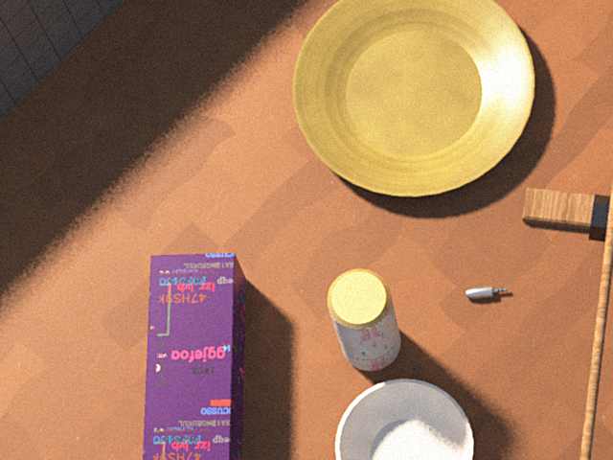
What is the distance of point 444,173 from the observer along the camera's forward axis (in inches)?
66.25

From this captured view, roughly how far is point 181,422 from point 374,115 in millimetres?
353

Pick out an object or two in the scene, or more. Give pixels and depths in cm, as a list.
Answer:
- plug [483, 291]: 164.6 cm
- can [364, 319]: 151.9 cm

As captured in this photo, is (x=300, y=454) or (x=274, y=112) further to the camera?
(x=274, y=112)

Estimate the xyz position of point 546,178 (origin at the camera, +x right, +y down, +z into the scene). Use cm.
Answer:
(21.9, -4.7, 168.7)

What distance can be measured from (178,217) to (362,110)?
198 millimetres

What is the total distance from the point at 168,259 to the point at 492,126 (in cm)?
32.6

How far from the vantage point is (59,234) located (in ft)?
5.650

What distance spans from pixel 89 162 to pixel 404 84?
306 millimetres

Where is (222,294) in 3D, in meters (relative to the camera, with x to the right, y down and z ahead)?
(-0.073, 0.056, 1.608)

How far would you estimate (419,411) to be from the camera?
161.6 cm

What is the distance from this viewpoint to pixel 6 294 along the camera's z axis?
1707 mm

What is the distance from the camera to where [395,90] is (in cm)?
173.0

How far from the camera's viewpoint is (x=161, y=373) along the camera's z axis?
1.590 metres

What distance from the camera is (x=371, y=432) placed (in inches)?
63.64

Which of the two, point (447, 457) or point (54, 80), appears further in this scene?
point (54, 80)

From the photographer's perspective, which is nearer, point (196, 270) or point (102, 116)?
point (196, 270)

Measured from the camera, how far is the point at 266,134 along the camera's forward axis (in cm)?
173.3
